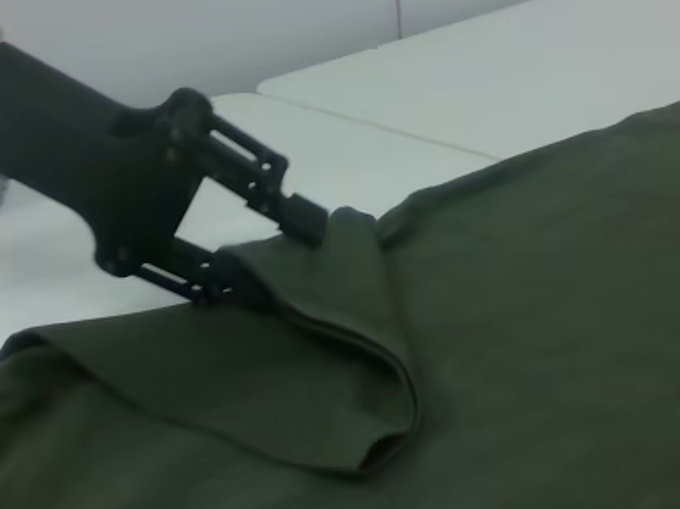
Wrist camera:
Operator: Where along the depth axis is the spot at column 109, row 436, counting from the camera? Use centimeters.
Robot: I'd say 38.0 centimeters.
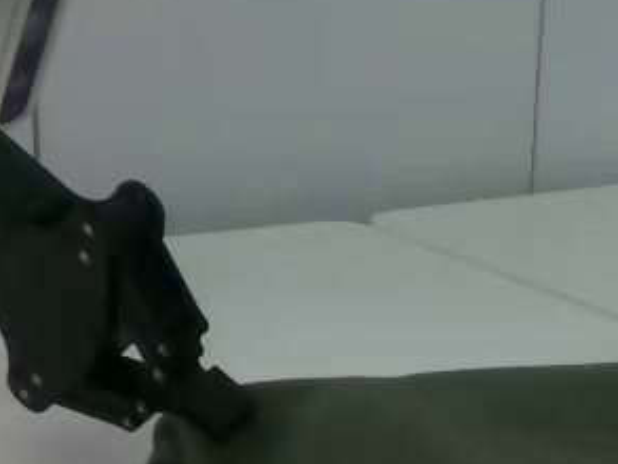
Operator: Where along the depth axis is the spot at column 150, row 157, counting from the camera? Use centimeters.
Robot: I'd say 85.0 centimeters.
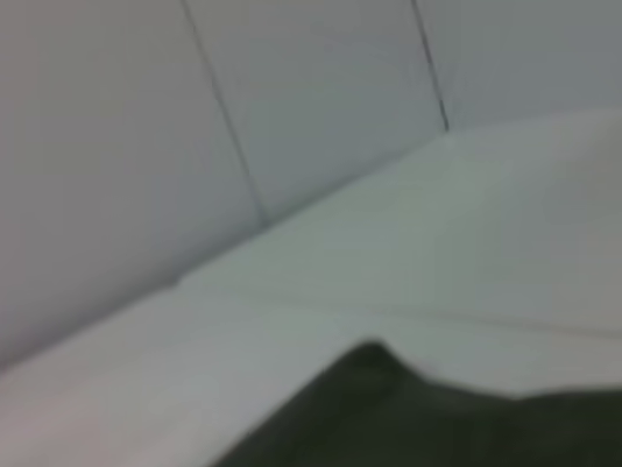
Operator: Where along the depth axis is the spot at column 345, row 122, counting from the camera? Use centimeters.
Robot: I'd say 106.4 centimeters.
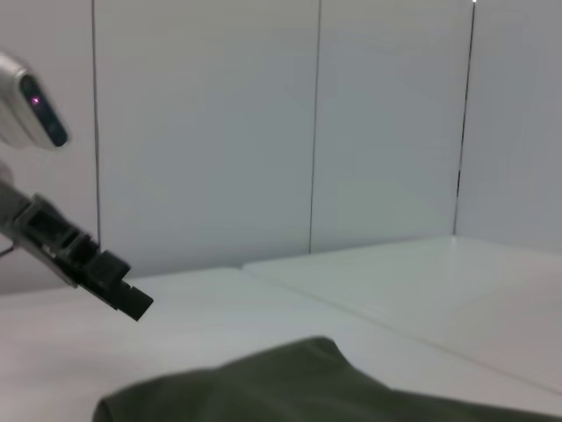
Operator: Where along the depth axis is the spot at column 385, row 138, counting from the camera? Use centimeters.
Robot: I'd say 106.1 centimeters.
